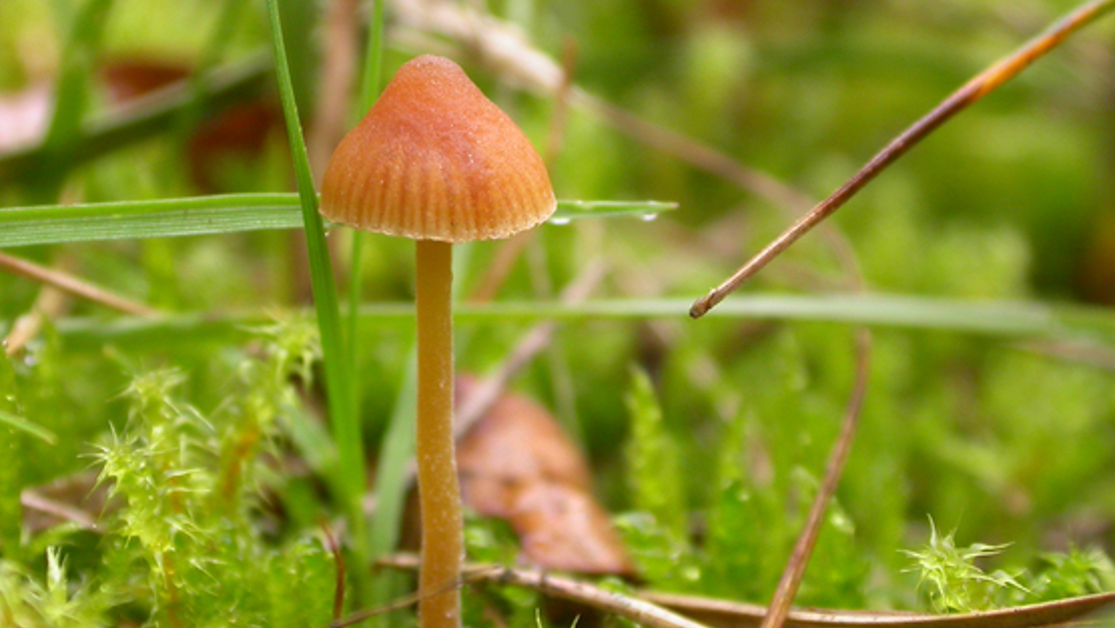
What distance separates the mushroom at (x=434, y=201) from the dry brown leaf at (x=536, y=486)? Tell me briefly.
Around 1.7 inches, point to point.
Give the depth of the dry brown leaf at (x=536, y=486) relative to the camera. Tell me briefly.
I'd estimate 4.9 inches.
